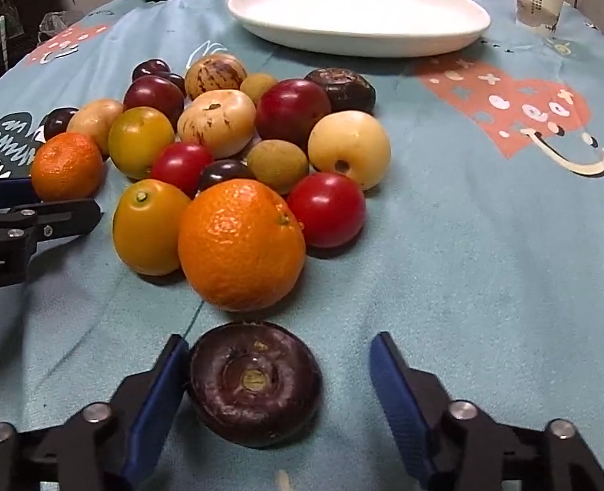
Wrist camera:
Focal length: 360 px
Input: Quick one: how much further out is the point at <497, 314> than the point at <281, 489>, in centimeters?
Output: 3 cm
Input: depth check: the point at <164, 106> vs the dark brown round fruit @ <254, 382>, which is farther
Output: the point at <164, 106>
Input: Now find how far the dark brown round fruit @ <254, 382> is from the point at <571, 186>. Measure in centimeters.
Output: 20 cm
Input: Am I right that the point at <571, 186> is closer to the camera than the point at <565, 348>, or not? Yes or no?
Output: no
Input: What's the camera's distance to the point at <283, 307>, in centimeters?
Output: 14 cm
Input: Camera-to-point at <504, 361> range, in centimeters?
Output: 11 cm
